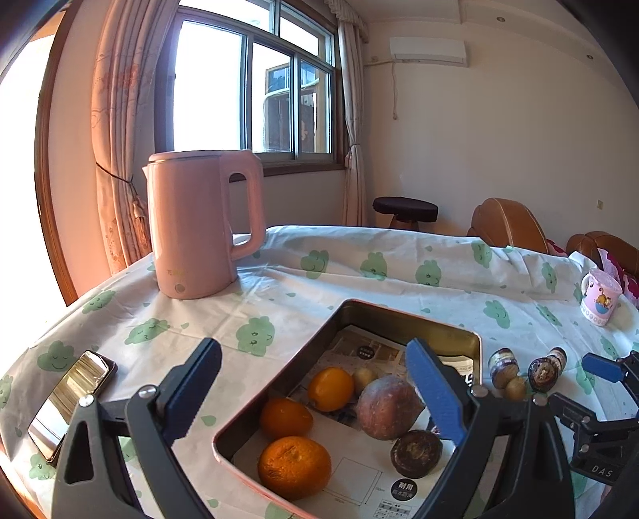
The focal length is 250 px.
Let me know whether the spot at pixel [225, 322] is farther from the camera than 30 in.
no
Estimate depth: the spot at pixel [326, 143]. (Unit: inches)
81.0 in
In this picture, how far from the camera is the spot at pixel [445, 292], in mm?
340 mm
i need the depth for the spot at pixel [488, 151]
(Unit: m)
1.664 m
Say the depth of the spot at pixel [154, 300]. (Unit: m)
0.323 m
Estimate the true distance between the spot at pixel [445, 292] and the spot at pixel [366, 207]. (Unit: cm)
214.3 cm
